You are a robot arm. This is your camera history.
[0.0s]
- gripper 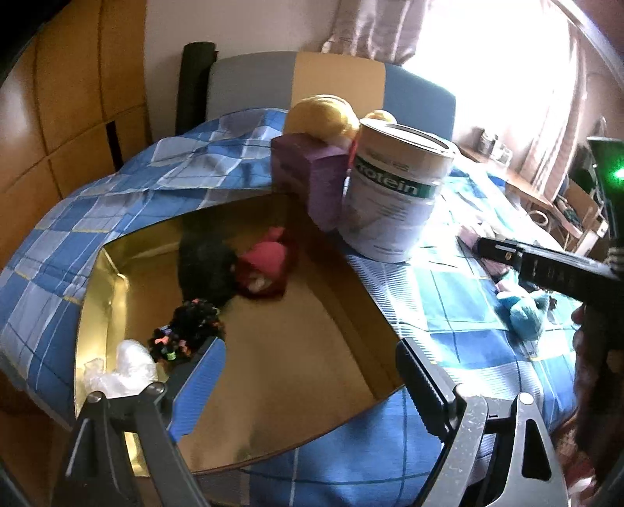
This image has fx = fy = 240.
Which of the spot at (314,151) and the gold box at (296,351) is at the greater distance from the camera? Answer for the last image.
I'd go with the spot at (314,151).

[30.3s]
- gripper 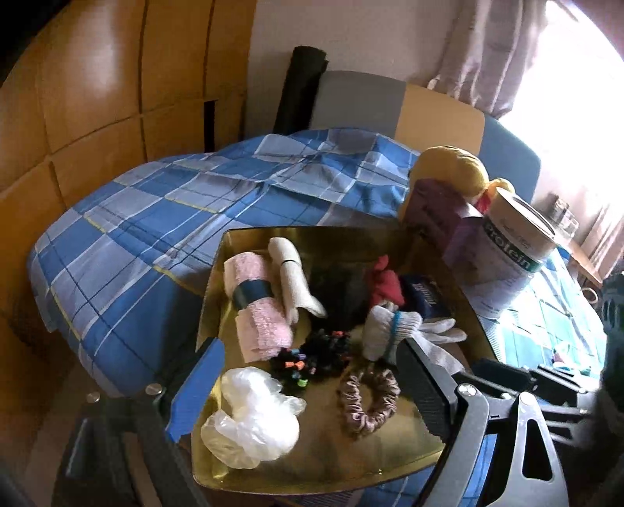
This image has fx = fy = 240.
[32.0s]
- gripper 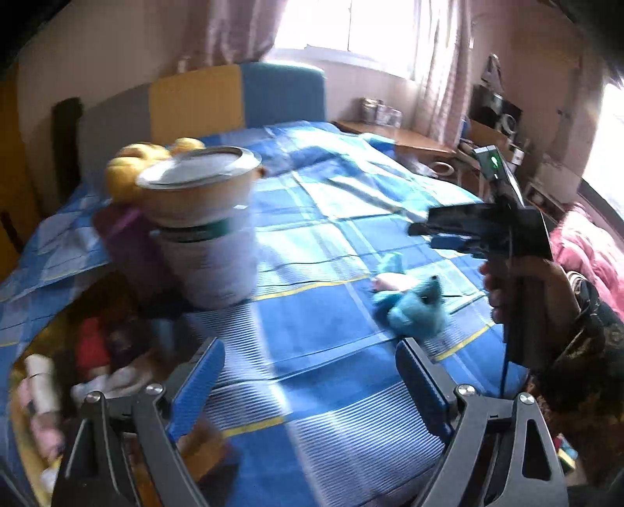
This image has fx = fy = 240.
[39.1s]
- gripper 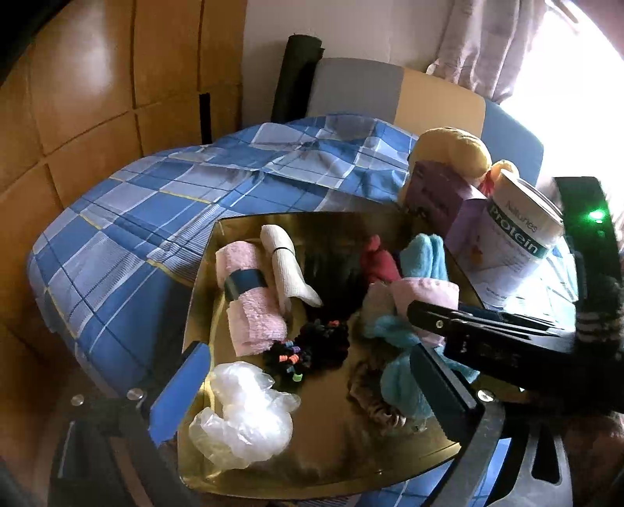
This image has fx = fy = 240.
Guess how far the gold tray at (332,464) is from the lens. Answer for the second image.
Around 150 millimetres.

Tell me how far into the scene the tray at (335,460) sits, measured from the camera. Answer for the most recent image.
Depth: 145 millimetres.

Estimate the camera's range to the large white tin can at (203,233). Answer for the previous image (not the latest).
It's 205 millimetres away.

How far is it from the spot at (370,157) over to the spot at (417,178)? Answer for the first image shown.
~57 millimetres

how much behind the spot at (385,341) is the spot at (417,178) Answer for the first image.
The spot at (417,178) is farther by 36 millimetres.

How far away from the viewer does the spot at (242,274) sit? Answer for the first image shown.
It's 240 millimetres away.

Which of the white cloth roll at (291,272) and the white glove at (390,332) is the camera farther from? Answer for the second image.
That would be the white cloth roll.

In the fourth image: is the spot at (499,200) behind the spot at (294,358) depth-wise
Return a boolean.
true

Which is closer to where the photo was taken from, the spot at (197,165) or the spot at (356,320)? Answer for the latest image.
Should be the spot at (356,320).

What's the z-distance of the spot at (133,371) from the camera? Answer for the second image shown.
181 millimetres from the camera.

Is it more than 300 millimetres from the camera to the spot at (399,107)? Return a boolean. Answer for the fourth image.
true

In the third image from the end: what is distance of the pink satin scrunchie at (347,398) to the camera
It's 188 millimetres away.

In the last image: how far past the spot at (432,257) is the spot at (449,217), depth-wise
The spot at (449,217) sits 64 millimetres further back.

